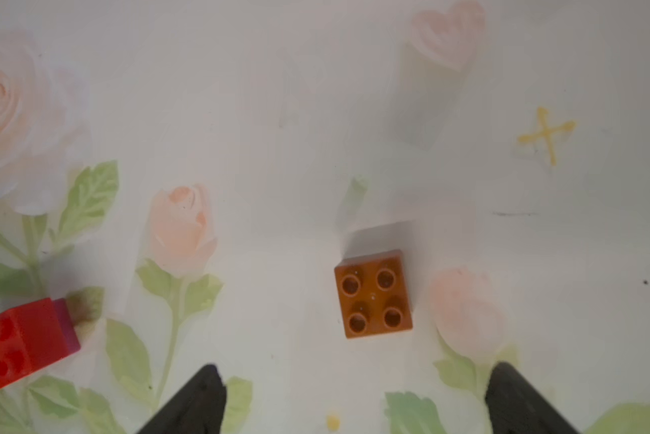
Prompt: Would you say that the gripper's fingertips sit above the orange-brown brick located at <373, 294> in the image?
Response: no

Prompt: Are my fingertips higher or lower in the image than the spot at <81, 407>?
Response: higher

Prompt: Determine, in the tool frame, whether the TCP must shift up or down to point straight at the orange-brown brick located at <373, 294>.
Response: down

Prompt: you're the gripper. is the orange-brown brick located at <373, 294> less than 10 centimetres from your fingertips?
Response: yes

